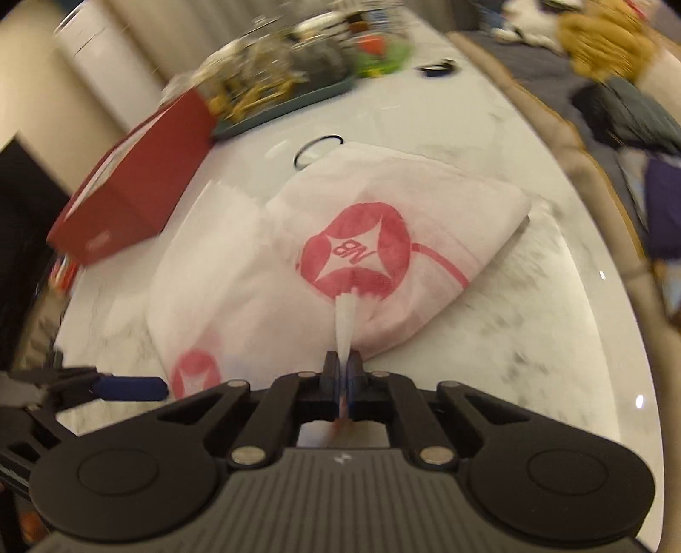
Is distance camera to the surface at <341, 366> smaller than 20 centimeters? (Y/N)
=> Y
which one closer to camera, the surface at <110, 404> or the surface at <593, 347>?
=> the surface at <593, 347>
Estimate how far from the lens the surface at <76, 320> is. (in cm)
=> 37.4 centimeters
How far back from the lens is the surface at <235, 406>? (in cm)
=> 7.9 centimeters
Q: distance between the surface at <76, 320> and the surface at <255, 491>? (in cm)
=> 52.3 centimeters
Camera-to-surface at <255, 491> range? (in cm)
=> 4.7 centimeters
